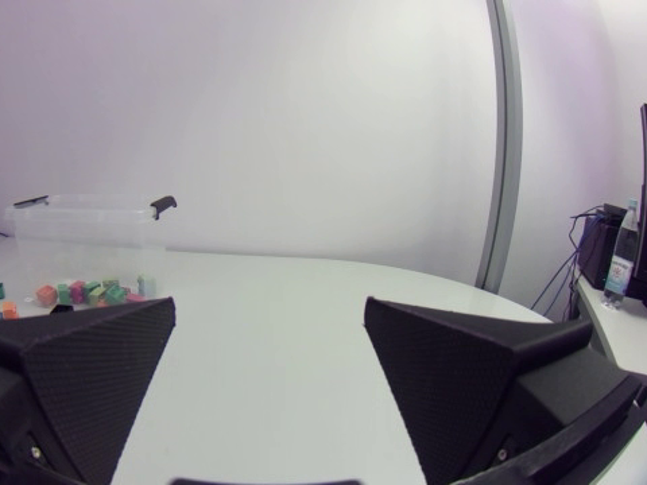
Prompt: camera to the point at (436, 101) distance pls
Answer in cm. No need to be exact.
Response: 78 centimetres

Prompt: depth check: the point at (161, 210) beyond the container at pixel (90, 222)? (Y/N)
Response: Y

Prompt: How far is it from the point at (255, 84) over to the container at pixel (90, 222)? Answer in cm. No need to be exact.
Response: 54 centimetres

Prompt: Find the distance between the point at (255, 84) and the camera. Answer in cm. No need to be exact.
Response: 69 centimetres

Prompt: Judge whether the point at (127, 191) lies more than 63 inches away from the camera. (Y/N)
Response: N

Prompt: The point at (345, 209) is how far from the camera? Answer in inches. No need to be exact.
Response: 32 inches

